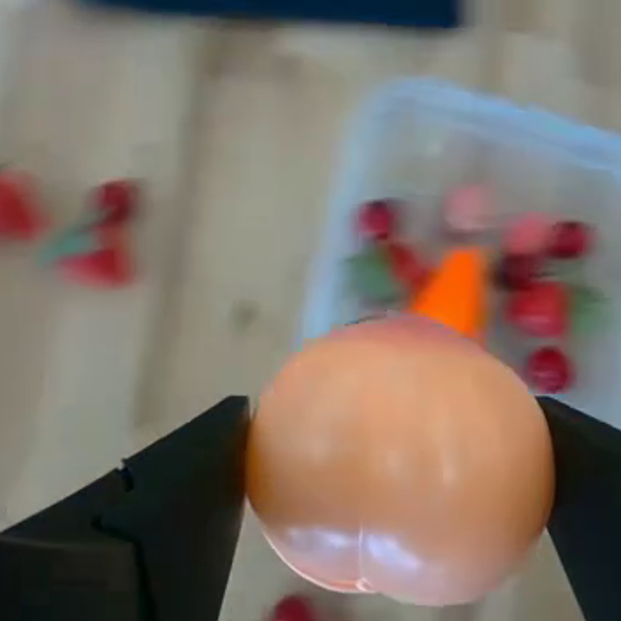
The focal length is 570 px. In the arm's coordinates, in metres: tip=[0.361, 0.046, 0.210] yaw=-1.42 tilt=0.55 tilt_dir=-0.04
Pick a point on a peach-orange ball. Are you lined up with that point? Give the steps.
Peach-orange ball: pixel (400, 461)
Spot straight below the gripper: (388, 421)
Gap right in the picture ≈ -0.003 m
Gap up in the picture ≈ -0.007 m
Picture right, in the arm's axes = (cos(yaw), sin(yaw)) = (cos(-1.42), sin(-1.42)) = (0.150, -0.989)
Picture up, in the arm's axes = (-sin(yaw), cos(yaw)) = (0.989, 0.150)
Move = gap right * picture right + gap up * picture up = -0.003 * (0.150, -0.989) + (-0.007) * (0.989, 0.150) = (-0.007, 0.002) m
Goal = tip + move = (0.361, 0.046) + (-0.007, 0.002) = (0.354, 0.048) m
Distance to move = sqrt((-0.007)^2 + 0.002^2) = 0.007 m
Lined up (within 0.02 m)? 0.007 < 0.02, so yes
